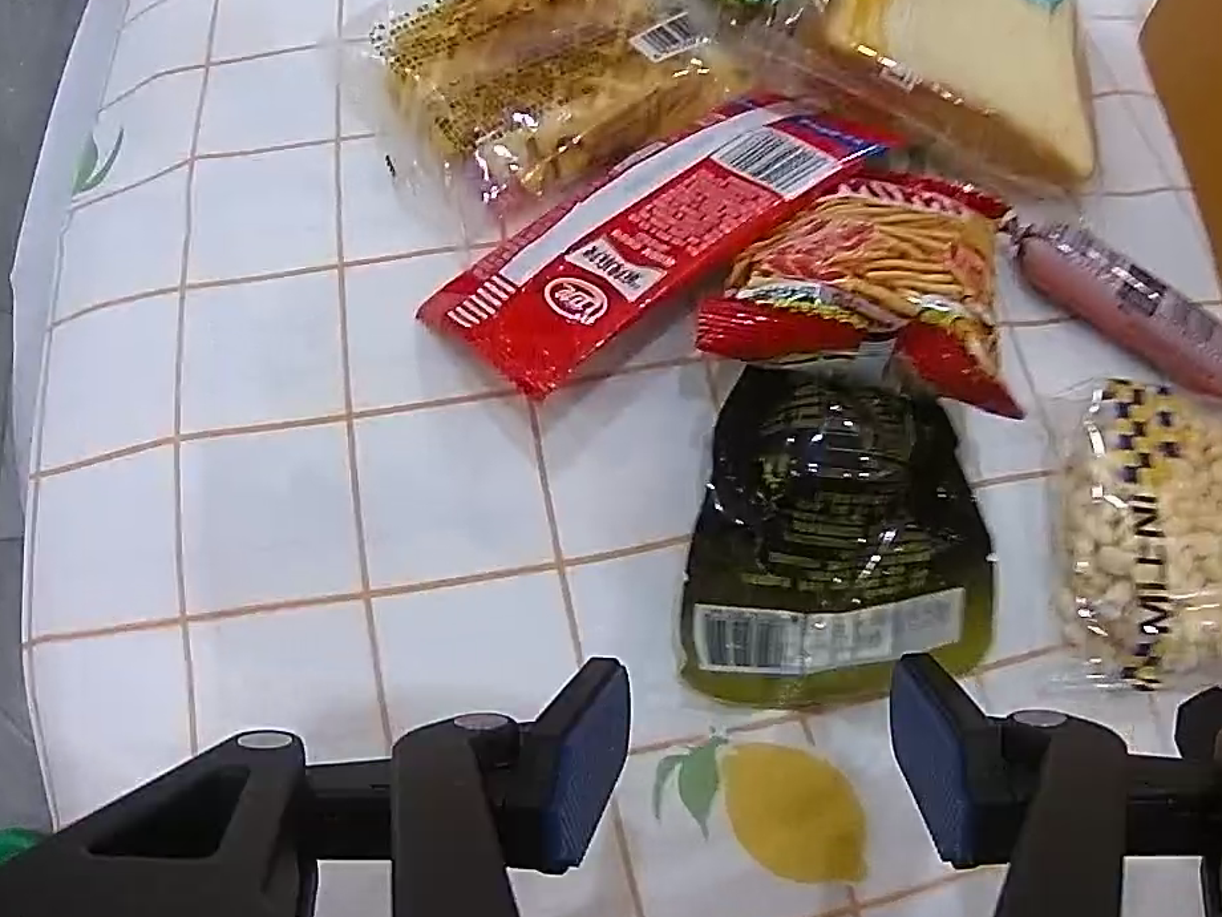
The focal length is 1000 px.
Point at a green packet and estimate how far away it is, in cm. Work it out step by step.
Position in the image: (836, 553)
Edge pixels: (822, 700), (874, 387)
Apparent span = √((874 − 822)² + (700 − 387)²) = 317 px
Physical span ≈ 7.8 cm
Distance = focal length × physical span / apparent span = 1000 × 7.8 / 317 = 24.6 cm
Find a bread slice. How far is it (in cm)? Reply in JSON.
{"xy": [939, 19], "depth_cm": 30.1}
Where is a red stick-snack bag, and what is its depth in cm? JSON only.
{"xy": [682, 205], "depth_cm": 26.5}
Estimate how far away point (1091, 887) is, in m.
0.070
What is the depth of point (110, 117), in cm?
28.2
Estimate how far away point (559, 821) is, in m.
0.099
